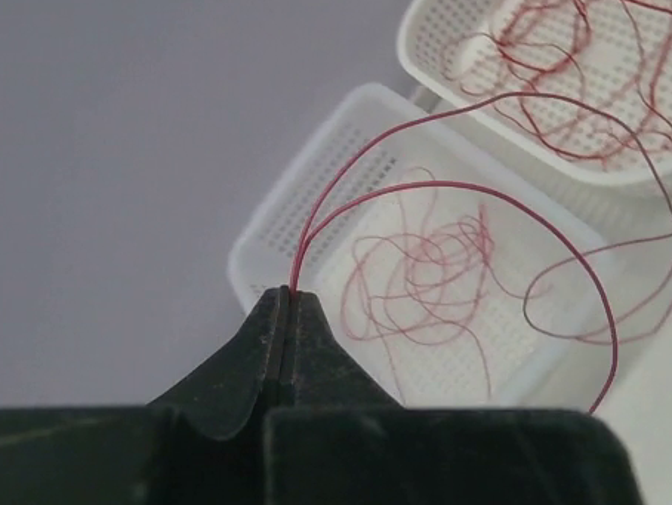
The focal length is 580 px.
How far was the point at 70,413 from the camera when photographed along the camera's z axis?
0.034 metres

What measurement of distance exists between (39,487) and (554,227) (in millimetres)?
420

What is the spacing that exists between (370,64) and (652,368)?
413mm

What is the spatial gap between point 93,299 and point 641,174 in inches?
20.72

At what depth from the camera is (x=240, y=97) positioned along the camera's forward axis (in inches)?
22.99

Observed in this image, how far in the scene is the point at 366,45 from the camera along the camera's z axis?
63.1 cm

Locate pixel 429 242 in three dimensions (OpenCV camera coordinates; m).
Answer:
(0.096, -0.011, 0.597)

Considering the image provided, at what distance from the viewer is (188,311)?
690 mm

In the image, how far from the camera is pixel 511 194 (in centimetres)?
44.8

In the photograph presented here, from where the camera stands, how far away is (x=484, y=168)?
18.43 inches

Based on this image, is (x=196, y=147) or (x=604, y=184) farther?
(x=196, y=147)

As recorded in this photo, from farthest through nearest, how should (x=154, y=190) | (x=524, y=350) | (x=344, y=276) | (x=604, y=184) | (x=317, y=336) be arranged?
1. (x=344, y=276)
2. (x=154, y=190)
3. (x=524, y=350)
4. (x=604, y=184)
5. (x=317, y=336)

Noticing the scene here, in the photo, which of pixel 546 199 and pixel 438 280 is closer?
pixel 546 199

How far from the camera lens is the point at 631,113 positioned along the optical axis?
1.664 ft

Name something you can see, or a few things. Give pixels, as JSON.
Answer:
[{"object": "cable", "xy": [533, 94]}]

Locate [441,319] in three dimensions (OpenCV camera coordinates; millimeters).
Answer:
(100, 63, 558)

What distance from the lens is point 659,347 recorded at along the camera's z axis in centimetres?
43.7

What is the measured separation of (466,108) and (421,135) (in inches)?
2.00
